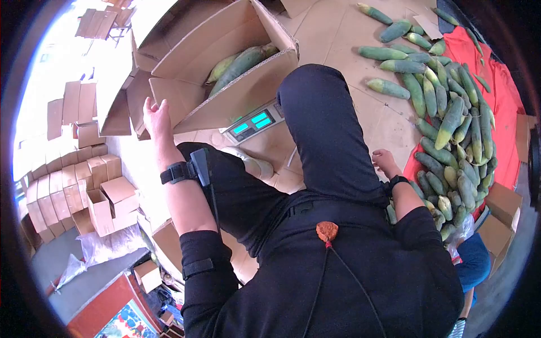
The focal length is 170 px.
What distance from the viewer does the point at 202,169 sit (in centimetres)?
30.2

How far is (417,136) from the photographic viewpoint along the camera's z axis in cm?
59.3

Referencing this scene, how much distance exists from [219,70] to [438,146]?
0.86 meters

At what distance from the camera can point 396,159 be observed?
630 mm

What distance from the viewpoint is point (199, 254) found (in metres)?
0.23

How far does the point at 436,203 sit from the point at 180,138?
123.4 centimetres

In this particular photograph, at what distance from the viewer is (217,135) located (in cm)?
76.1

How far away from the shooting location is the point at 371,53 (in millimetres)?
510

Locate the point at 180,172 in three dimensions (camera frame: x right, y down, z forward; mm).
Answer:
(-178, 7, 278)

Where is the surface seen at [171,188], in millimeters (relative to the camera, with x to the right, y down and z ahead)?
(-194, 36, 270)

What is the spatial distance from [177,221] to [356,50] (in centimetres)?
85.3

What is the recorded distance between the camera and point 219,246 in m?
0.27

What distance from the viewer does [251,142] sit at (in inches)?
28.49

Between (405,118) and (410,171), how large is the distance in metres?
0.24

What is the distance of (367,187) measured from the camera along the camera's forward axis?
0.32 meters

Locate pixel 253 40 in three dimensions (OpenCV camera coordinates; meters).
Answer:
(-0.086, -0.431, 0.460)
